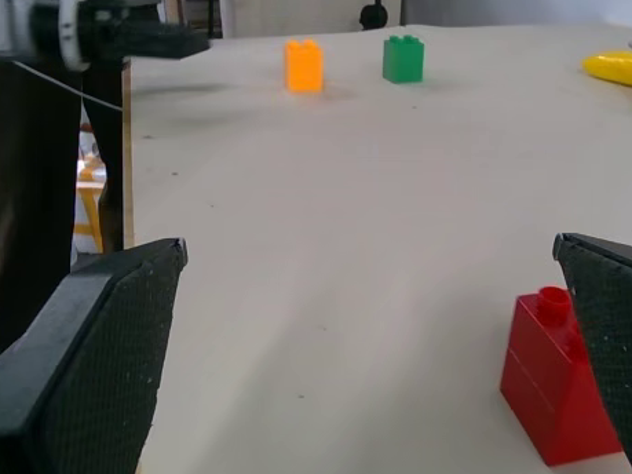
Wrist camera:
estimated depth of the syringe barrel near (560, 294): Not in the image.
Euclidean the red cube near (559, 380)–the spot at (94, 57): 42.5 cm.
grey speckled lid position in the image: No grey speckled lid in view.
